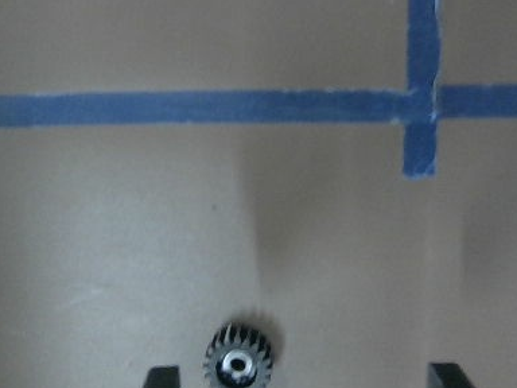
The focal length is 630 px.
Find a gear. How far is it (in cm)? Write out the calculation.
Location: (240, 361)
Edges: (207, 348), (270, 376)
Size in pixels = sqrt((270 - 207)^2 + (376 - 348)^2) = 69 px
Actual size: about 2.2 cm
Depth = focal length * actual size / size in pixels = 630 * 2.2 / 69 = 20.1 cm
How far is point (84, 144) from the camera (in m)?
0.197
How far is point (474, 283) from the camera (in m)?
0.195
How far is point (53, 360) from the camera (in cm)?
21.0
